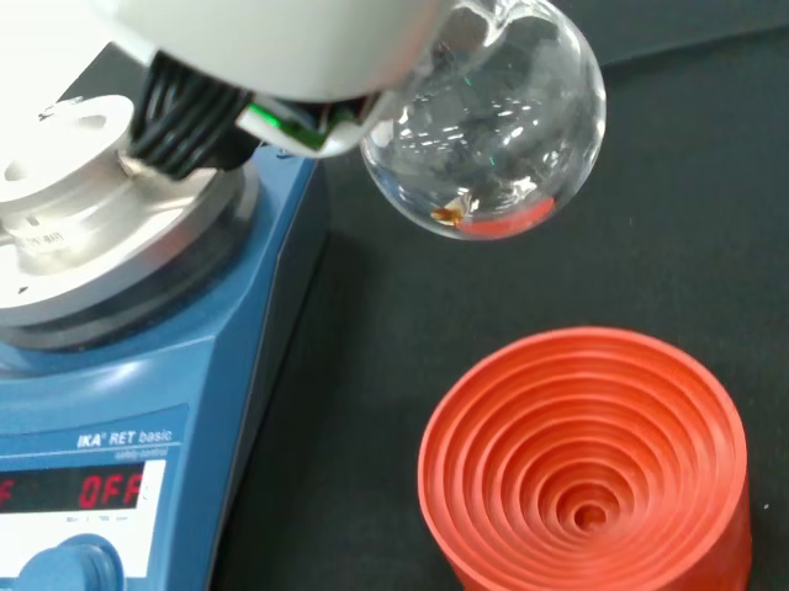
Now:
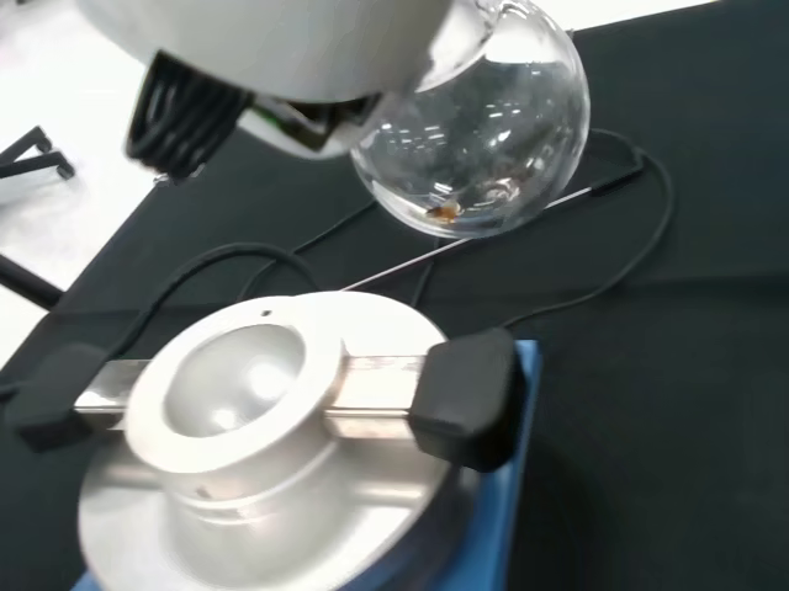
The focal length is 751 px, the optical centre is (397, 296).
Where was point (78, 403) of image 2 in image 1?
out of view
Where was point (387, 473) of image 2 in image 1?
[169, 196]
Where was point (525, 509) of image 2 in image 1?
[318, 272]
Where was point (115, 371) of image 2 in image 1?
out of view
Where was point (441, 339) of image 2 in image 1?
hidden
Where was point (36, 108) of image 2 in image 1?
out of view
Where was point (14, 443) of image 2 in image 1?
out of view
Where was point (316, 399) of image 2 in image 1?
[107, 143]
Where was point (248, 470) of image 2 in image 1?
[60, 195]
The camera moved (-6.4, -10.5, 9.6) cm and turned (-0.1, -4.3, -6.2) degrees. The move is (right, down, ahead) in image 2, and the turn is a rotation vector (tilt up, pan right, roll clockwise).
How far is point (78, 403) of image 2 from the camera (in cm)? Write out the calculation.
Same point in image 1: out of view, so can't triangulate
Depth ≈ 26.4 cm
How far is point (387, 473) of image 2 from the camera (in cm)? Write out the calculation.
Same point in image 1: (169, 196)
Lens distortion: small
Without the rotation = (169, 196) rotated by (0.1, 4.3, 6.2) degrees = (241, 176)
Disparity in y = 176 - 473 = -297 px
Pixels from centre = 176 - 296 = -120 px
Depth = (focal length · move down - pixels from centre · move ahead) / disparity = (751 · (-10.5) - (-120) · 9.6) / (-297) = (-7885.5 - (-1152)) / (-297) = -6733.5 / (-297) = 22.7 cm
